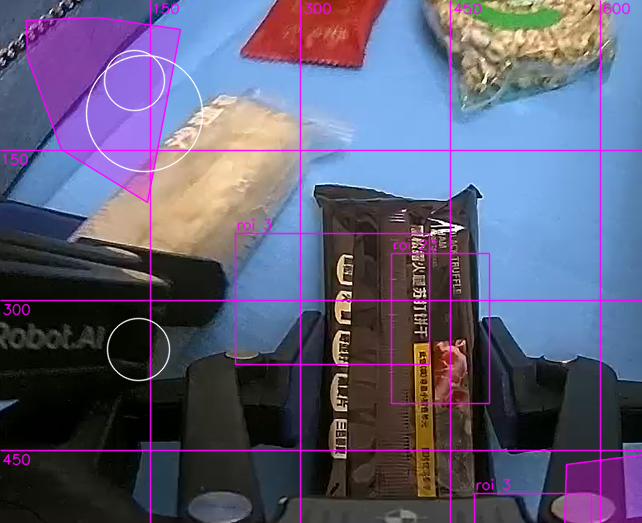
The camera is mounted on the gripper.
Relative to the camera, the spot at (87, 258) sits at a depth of 10.1 centimetres.
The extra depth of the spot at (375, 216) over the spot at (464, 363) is 2.1 centimetres.
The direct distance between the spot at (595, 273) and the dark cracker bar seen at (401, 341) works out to 9.1 centimetres.
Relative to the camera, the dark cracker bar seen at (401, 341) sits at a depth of 13.8 centimetres.
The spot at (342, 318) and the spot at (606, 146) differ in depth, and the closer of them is the spot at (342, 318).
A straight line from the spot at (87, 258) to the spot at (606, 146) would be 19.8 centimetres long.
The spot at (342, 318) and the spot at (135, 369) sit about 5.4 centimetres from each other.
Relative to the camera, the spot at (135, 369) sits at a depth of 10.3 centimetres.
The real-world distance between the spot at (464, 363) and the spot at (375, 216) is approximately 4.4 centimetres.
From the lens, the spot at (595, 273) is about 19.1 centimetres away.
